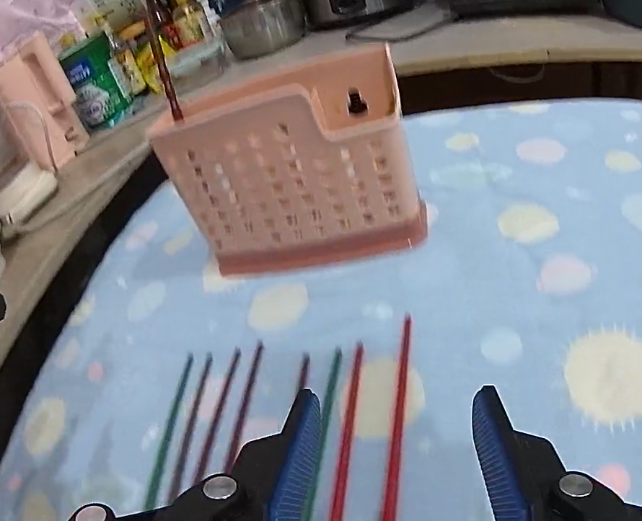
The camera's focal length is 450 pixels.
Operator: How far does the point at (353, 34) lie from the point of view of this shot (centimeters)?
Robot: 79.1 cm
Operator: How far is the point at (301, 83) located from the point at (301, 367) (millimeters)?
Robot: 208 mm
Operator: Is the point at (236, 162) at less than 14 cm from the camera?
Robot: no
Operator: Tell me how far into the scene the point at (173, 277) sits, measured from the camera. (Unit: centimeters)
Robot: 42.3 cm
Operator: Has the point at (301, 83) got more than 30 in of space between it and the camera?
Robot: no
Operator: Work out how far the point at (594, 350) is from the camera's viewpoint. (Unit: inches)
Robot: 8.6 in
